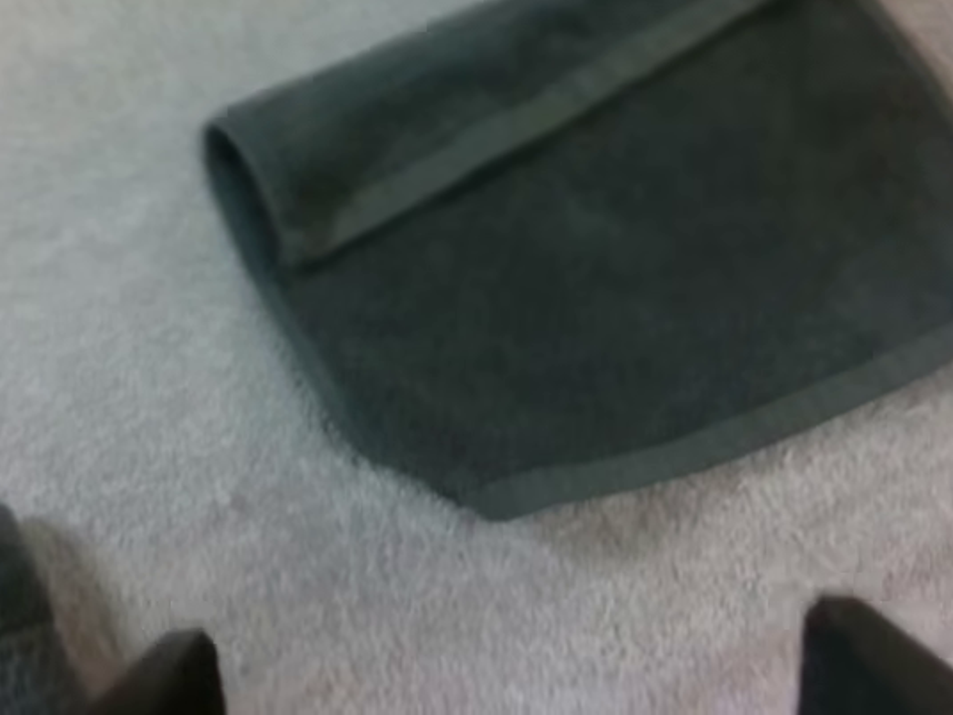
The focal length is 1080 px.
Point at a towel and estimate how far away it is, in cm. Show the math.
Pixel: (621, 255)
Edge pixels: (306, 362), (936, 82)
Apparent size = √((936 − 306)² + (362 − 82)²) = 689 px
Physical size ≈ 25.3 cm
Depth = focal length × physical size ÷ apparent size = 1080 × 25.3 ÷ 689 = 39.7 cm
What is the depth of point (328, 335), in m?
0.35
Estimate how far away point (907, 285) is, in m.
0.37
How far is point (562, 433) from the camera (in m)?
0.35
